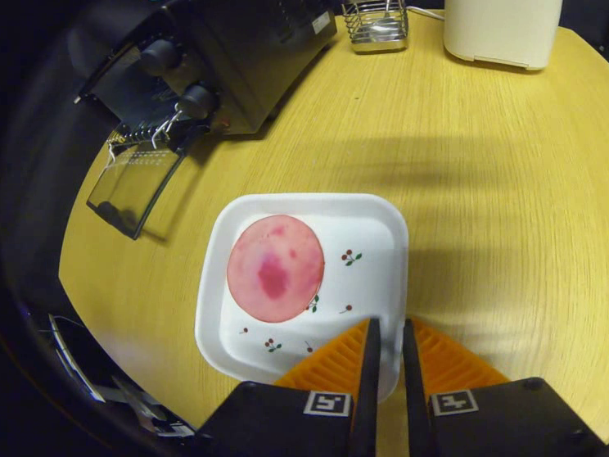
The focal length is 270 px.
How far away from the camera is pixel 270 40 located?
8.10 inches

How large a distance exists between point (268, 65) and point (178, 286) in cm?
25.8

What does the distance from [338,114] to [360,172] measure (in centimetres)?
9.1

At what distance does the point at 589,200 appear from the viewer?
0.12 metres

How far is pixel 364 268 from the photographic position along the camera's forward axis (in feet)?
0.58

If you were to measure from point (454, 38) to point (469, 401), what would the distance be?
1.124 feet

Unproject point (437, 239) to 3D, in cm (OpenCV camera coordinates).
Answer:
(8.7, 0.9, 16.2)

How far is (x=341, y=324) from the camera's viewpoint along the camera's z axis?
16.7cm

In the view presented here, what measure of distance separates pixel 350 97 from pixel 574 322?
31.2 centimetres

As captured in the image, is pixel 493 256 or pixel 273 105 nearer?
pixel 493 256

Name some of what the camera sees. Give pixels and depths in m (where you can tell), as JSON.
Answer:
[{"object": "food", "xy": [275, 268], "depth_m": 0.201}, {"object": "black toaster oven", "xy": [236, 47], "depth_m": 0.178}, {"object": "cream appliance", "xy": [502, 11]}, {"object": "white plate", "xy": [374, 293], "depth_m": 0.167}, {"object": "wooden table", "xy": [518, 219], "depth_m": 0.141}, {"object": "wire caddy", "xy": [376, 24]}]

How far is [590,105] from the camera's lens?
13.2cm

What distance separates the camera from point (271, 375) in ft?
0.56

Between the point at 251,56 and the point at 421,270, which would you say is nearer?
the point at 421,270

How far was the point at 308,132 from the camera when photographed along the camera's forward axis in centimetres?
25.2

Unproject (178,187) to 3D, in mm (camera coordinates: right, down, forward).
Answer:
(-161, -52, 303)

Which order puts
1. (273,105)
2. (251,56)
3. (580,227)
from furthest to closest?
(273,105), (251,56), (580,227)

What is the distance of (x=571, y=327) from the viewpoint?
0.315 feet
